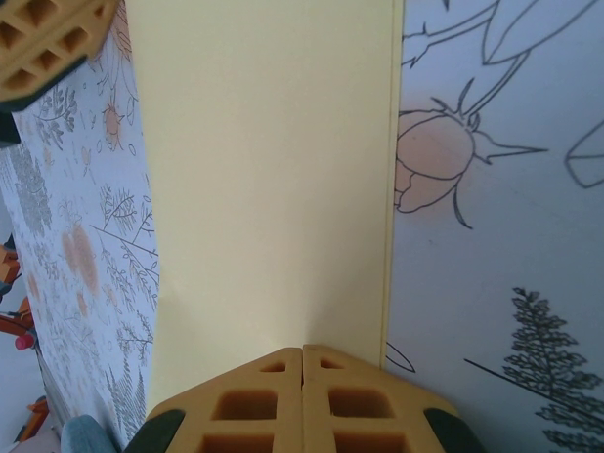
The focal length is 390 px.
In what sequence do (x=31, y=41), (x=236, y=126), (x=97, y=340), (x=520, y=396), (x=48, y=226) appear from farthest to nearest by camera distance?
1. (x=48, y=226)
2. (x=97, y=340)
3. (x=31, y=41)
4. (x=236, y=126)
5. (x=520, y=396)

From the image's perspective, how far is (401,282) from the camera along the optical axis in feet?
0.23

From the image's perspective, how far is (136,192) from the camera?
155 millimetres

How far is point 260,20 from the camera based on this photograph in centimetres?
8.1

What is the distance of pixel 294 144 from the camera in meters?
0.08

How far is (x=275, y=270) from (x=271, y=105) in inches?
1.55

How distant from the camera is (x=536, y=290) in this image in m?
0.05

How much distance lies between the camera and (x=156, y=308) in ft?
0.53

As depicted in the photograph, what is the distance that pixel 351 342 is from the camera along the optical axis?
0.270 ft

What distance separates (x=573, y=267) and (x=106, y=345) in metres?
0.27

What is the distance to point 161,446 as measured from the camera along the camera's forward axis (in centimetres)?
5.5

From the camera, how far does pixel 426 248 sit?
0.213 feet

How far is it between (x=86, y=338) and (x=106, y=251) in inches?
5.18

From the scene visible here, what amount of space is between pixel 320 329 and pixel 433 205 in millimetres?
42

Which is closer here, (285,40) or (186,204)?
(285,40)

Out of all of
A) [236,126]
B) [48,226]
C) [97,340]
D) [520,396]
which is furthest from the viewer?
[48,226]

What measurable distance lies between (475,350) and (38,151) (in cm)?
31.5

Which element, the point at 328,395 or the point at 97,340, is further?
the point at 97,340

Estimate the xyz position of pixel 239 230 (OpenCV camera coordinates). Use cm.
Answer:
(-1.7, 0.1, 10.4)

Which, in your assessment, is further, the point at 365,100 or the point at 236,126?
the point at 236,126

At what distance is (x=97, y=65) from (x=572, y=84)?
0.17m

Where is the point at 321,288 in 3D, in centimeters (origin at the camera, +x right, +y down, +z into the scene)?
(0.4, 1.4, 8.5)

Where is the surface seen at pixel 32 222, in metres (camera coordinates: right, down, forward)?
(-0.257, -0.004, 0.364)
